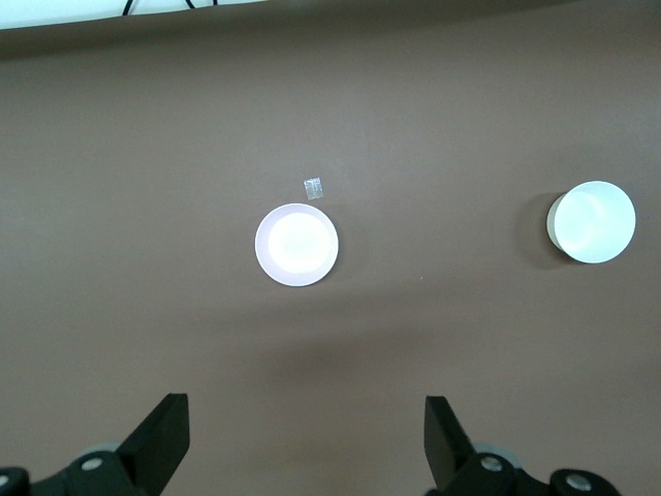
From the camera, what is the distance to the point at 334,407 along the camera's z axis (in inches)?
25.26

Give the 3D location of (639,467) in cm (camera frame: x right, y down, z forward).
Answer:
(49.4, 34.7, 64.2)

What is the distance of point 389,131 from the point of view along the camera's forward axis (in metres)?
0.605

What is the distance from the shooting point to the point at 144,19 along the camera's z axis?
59.0 cm

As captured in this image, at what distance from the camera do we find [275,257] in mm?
617

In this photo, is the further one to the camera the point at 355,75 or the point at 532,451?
the point at 532,451

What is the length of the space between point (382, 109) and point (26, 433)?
771 millimetres

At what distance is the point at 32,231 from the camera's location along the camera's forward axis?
61.6 centimetres

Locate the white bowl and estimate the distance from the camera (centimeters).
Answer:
(591,221), 60.9 centimeters

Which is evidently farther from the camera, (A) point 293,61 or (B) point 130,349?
(B) point 130,349

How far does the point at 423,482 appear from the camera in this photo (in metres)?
0.645

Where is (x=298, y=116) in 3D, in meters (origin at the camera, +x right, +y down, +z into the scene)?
(-0.052, -0.205, 0.603)

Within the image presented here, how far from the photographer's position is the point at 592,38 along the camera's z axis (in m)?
0.588

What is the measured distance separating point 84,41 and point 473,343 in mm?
751

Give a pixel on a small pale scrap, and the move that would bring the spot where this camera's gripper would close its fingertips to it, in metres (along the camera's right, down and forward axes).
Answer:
[312,186], offset (-0.022, -0.163, 0.449)

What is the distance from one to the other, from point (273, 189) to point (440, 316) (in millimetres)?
327

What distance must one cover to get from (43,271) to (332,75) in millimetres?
540

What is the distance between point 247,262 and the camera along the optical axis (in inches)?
24.54
